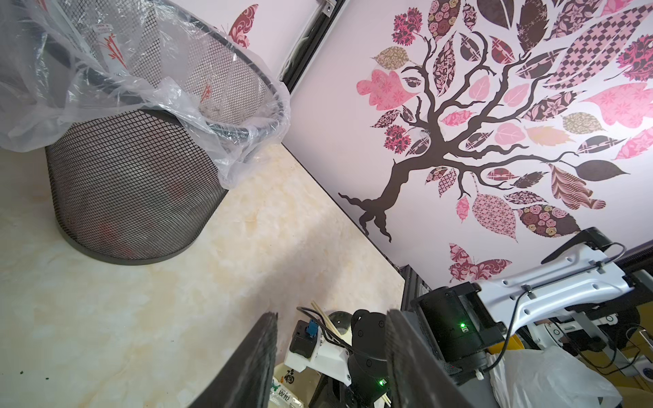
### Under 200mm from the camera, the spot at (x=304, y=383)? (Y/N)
N.

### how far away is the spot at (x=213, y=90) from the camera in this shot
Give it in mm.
357mm.

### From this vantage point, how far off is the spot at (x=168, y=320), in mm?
316mm.

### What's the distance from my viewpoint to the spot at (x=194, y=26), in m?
0.309m.

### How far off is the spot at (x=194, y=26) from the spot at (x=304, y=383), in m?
0.522m.

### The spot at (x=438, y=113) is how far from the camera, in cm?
67.0cm.

